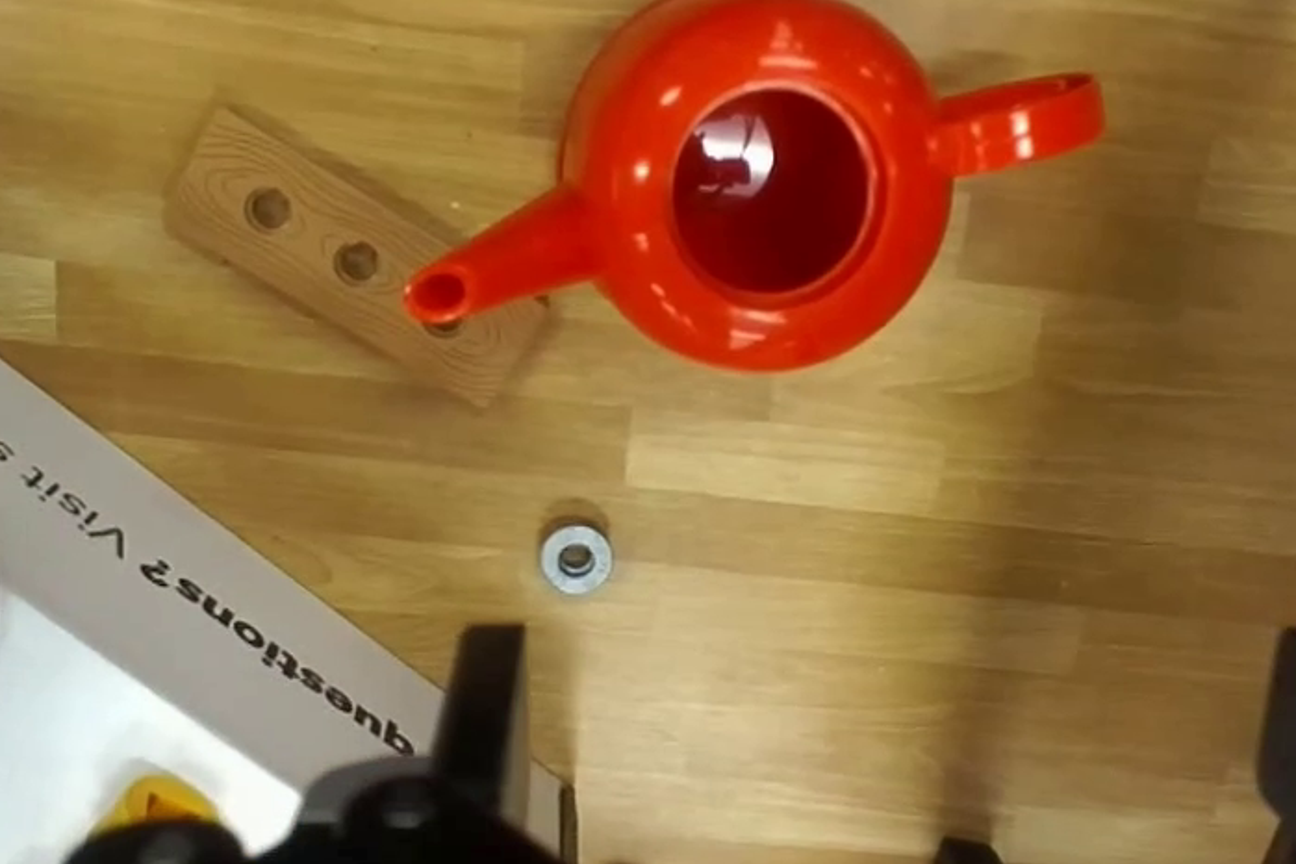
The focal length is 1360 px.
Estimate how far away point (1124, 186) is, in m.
0.425
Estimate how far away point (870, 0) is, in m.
0.404
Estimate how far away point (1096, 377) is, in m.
0.446
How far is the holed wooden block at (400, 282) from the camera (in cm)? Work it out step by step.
Real size ~ 11.6 cm
Edge pixels: (187, 156), (527, 358)
Size in pixels = sqrt((527 - 187)**2 + (358 - 156)**2) = 395 px
Distance = focal length * real size / size in pixels = 1360 * 11.6 / 395 = 39.9 cm
